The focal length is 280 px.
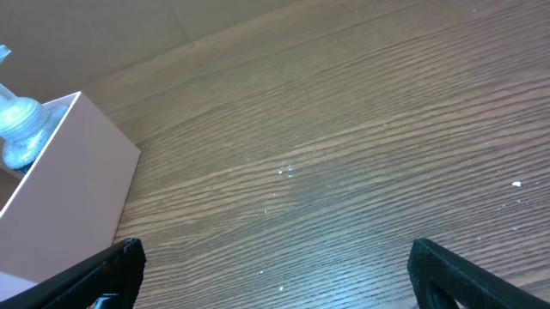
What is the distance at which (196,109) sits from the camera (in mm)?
402

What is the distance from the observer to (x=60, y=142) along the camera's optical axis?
25.6cm

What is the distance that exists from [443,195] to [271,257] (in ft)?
0.480

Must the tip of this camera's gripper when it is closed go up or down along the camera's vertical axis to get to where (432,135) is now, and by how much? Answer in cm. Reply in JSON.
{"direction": "up", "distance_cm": 5.2}

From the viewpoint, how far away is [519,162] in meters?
0.219

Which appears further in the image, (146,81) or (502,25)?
(146,81)

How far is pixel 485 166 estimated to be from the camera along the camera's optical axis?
22.5cm

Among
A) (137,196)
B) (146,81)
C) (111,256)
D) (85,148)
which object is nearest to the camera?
(111,256)

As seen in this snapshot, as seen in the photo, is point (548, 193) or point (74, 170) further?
point (74, 170)

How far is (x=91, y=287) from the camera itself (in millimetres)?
71

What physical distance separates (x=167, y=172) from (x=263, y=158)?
12.1cm

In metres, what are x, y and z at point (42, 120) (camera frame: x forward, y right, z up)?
(0.263, -0.219, 0.031)

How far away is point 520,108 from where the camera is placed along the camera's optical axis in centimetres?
24.9

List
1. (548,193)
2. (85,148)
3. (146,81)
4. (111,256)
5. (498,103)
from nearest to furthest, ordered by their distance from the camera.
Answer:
(111,256)
(548,193)
(498,103)
(85,148)
(146,81)

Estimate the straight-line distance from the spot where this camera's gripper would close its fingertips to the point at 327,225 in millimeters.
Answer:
147

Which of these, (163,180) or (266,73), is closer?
(163,180)

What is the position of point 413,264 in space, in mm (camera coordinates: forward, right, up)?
(91, 46, -37)

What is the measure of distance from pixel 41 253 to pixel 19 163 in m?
0.093

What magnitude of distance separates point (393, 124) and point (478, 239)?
0.127m

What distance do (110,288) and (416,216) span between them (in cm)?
20.9

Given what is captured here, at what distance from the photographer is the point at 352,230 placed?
223 millimetres

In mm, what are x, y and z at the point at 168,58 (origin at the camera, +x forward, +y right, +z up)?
(549, -207, 187)

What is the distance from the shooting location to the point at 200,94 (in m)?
0.424

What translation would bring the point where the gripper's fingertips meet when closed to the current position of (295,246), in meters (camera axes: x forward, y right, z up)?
(0.134, 0.019, -0.042)

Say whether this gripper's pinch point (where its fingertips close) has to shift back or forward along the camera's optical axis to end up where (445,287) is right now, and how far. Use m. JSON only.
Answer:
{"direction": "back", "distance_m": 0.021}

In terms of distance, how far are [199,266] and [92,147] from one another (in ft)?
0.569

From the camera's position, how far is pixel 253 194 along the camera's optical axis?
0.274 metres
